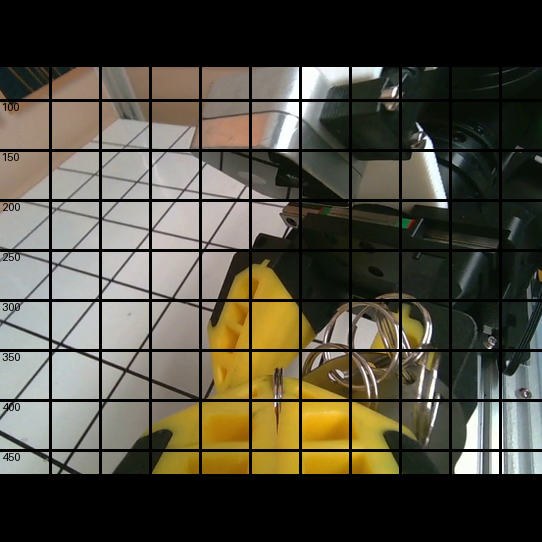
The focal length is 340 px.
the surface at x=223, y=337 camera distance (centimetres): 14.5
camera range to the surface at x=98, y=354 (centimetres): 38.5
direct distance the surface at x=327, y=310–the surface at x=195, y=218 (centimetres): 38.3
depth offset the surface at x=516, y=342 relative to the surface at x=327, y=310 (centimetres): 15.0
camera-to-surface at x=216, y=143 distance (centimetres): 9.4
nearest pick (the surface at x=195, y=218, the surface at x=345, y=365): surface at x=345, y=365
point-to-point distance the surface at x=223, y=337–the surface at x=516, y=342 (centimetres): 32.3
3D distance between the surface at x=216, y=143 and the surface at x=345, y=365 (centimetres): 7.5
